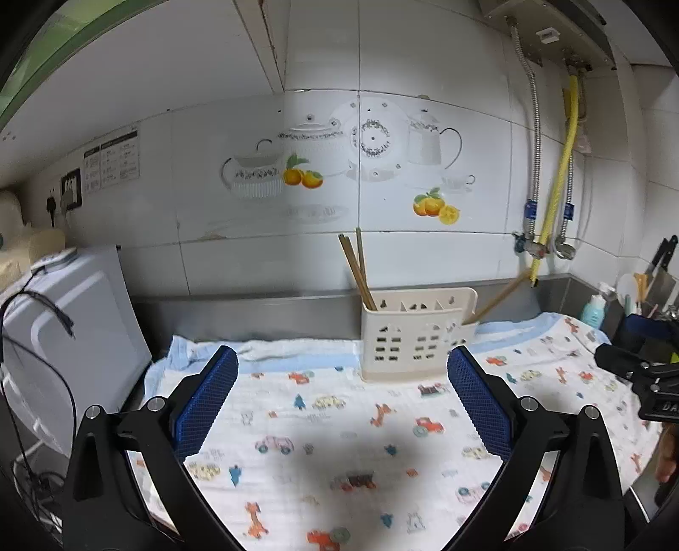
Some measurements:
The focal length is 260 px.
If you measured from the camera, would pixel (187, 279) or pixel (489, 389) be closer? pixel (489, 389)
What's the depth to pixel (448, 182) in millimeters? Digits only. 434
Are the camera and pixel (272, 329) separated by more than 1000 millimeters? no
